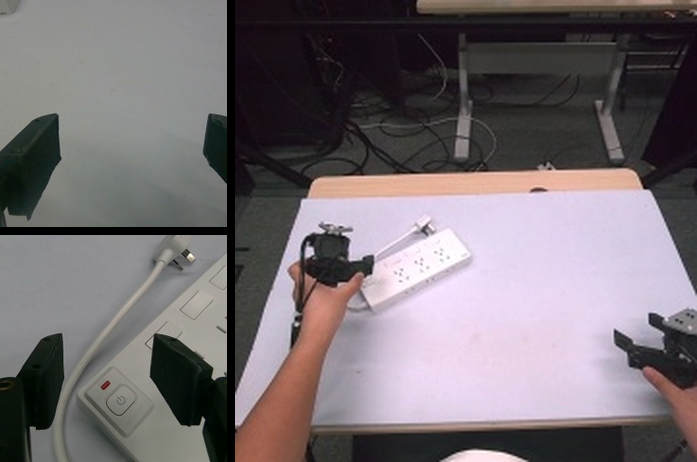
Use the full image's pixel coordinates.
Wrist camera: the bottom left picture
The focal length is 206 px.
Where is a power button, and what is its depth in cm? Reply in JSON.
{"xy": [121, 401], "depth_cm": 12.9}
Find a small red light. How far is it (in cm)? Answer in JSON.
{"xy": [105, 385], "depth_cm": 13.4}
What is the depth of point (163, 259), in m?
0.191
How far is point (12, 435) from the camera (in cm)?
5.3
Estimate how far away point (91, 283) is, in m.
0.208
